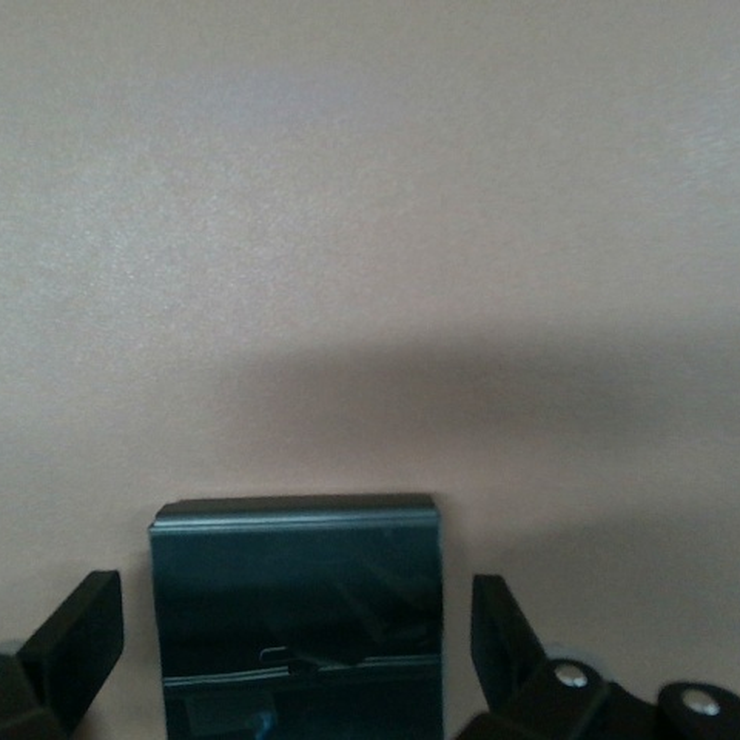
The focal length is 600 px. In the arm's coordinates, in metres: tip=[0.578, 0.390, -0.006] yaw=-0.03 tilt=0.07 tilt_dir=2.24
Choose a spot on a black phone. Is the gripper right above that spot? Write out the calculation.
Black phone: at (295, 617)
Where the gripper would land: (302, 589)
Gap right in the image ≈ 0.000 m
Gap up in the image ≈ 0.001 m
Image right, in the arm's axes = (cos(yaw), sin(yaw)) = (cos(-0.03), sin(-0.03)) = (1.000, -0.030)
Image up, in the arm's axes = (-sin(yaw), cos(yaw)) = (0.030, 1.000)
Move = gap right · image right + gap up · image up = 0.000 · (1.000, -0.030) + 0.001 · (0.030, 1.000) = (0.000, 0.001) m
Target = tip + move = (0.578, 0.390) + (0.000, 0.001) = (0.578, 0.391) m
Distance to move = √(0.000² + 0.001²) = 0.001 m
Lined up (within 0.02 m)? 0.001 < 0.02, so yes
